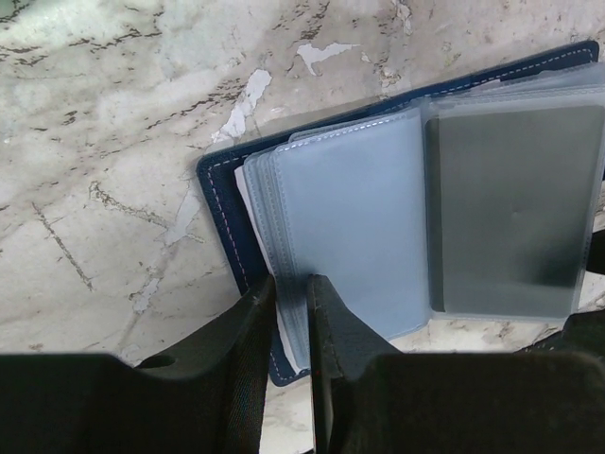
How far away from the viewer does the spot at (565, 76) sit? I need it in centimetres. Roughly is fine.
about 15 cm
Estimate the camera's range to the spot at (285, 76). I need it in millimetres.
about 129 mm
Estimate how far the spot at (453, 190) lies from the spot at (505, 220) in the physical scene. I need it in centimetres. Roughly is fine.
about 2 cm
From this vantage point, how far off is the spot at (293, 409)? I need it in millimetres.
about 185 mm
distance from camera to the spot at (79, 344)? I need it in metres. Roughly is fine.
about 0.14 m
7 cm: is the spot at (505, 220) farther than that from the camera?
yes
